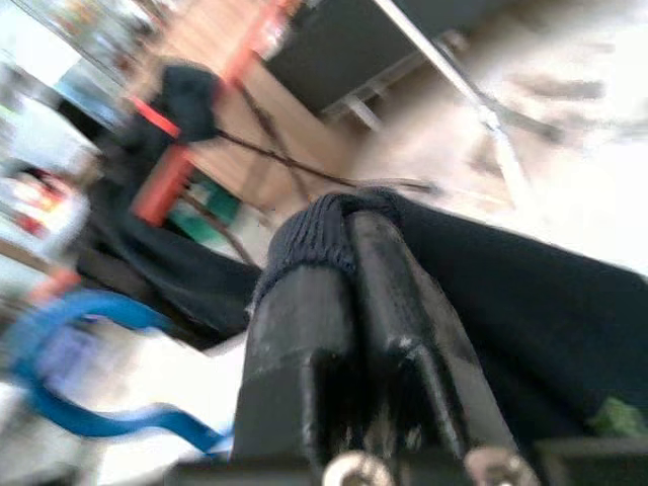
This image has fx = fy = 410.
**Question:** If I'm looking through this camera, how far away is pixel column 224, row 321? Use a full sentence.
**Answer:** Pixel column 224, row 321 appears at a camera distance of 64 cm.

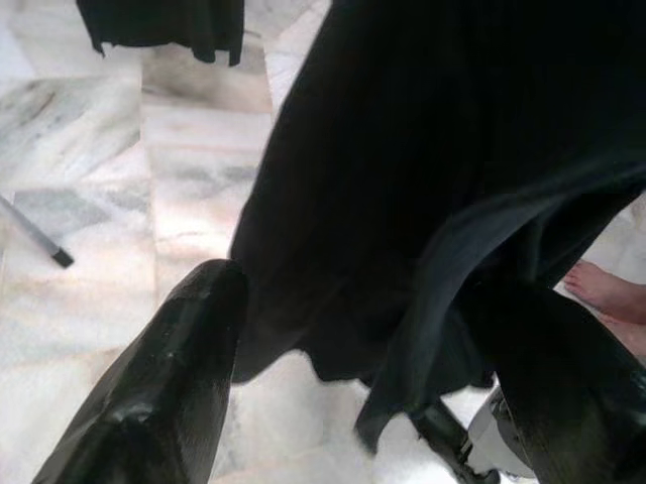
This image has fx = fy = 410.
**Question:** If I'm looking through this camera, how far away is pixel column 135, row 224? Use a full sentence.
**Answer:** Pixel column 135, row 224 appears at a camera distance of 84 cm.

